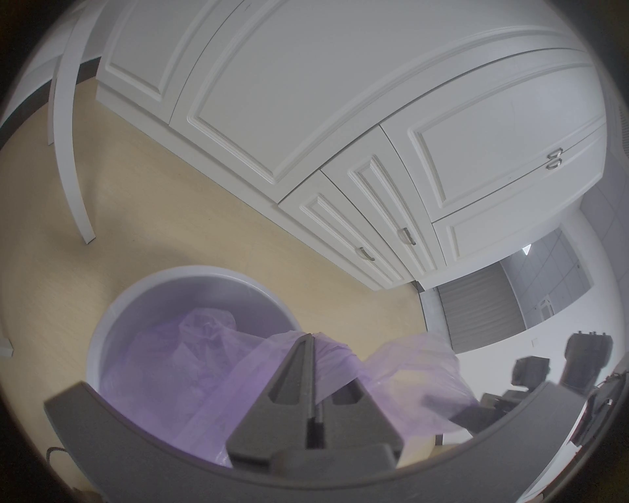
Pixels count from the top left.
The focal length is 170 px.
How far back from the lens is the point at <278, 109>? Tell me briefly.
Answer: That's 0.303 m.
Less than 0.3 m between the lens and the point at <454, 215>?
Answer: no
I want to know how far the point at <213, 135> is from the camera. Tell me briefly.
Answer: The depth is 0.344 m.
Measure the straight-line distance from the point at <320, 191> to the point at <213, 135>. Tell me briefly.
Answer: About 0.332 m.
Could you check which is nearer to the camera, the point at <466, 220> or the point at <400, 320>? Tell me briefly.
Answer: Looks like the point at <466, 220>.
